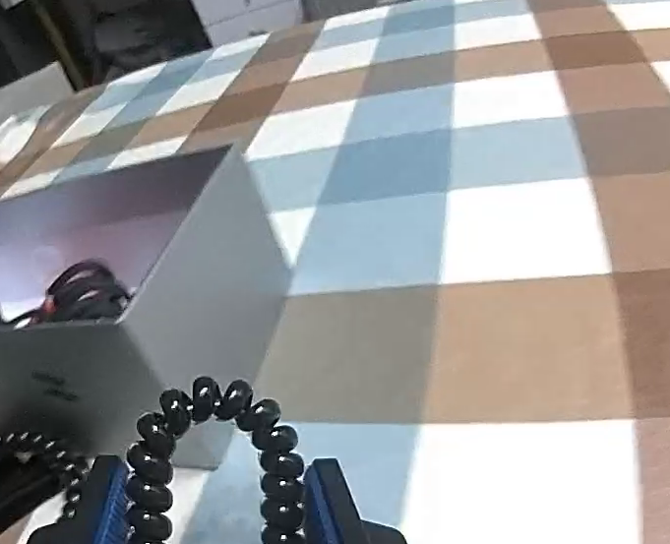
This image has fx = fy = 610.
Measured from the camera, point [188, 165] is 9 inches away.
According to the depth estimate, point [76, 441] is 7 inches from the camera.
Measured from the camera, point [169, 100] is 20 inches away.
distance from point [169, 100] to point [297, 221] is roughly 11 inches
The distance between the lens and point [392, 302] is 9 inches.
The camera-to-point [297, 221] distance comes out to 11 inches.
